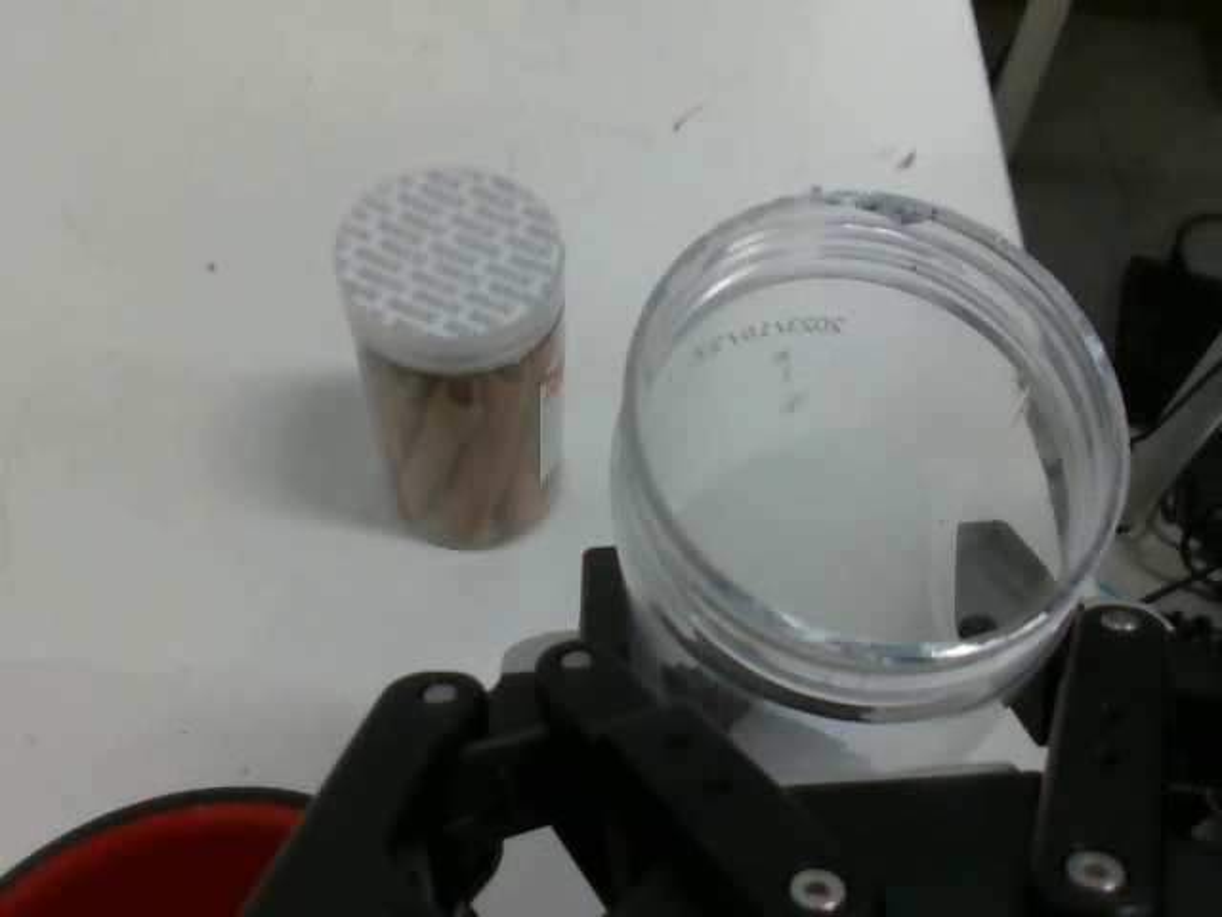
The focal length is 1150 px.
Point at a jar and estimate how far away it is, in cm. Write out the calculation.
Position in the image: (447, 253)
Edge pixels: (359, 358), (562, 358)
Size in the image = 562 − 359 = 203 px
Actual size ≈ 5.9 cm
Distance from the camera = focal length × actual size / size in the image = 1150 × 5.9 / 203 = 33.4 cm
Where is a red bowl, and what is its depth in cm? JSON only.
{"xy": [184, 854], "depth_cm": 30.3}
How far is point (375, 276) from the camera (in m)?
0.317
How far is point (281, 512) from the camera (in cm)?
41.2
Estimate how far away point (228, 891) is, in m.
0.316
